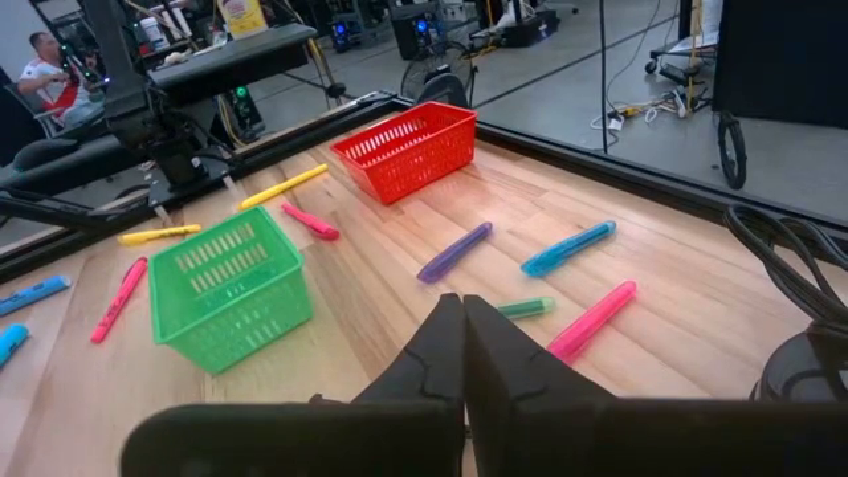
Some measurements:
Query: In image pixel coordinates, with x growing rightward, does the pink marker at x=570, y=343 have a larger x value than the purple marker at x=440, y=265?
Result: Yes
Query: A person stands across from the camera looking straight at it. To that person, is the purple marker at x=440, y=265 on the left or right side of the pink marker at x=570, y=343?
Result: Right
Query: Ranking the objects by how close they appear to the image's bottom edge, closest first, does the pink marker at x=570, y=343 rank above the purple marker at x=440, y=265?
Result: Yes
